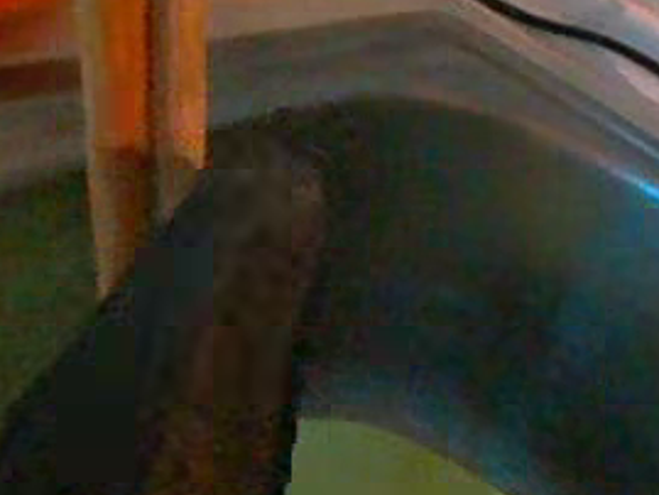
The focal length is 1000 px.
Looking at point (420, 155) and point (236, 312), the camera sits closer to point (236, 312).
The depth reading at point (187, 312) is 7.3 centimeters.
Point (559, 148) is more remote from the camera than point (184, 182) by 27.6 centimeters.
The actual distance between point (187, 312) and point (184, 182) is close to 4.8 centimeters.
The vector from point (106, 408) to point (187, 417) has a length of 0.5 centimeters.
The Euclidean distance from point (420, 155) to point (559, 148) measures 6.1 centimeters.
